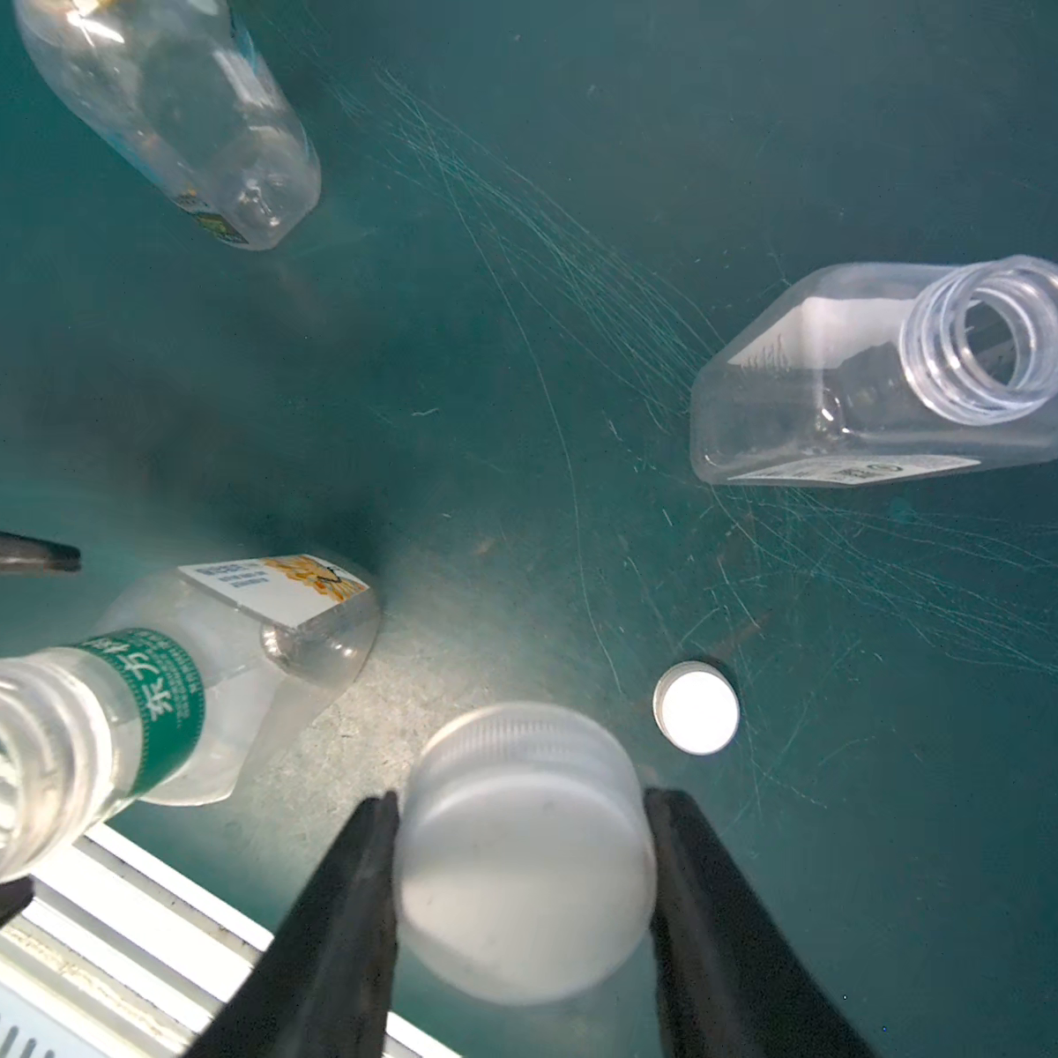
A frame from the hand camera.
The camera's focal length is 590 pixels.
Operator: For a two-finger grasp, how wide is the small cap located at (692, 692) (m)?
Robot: About 0.042 metres
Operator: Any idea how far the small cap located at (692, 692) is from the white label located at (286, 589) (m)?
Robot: About 0.200 metres
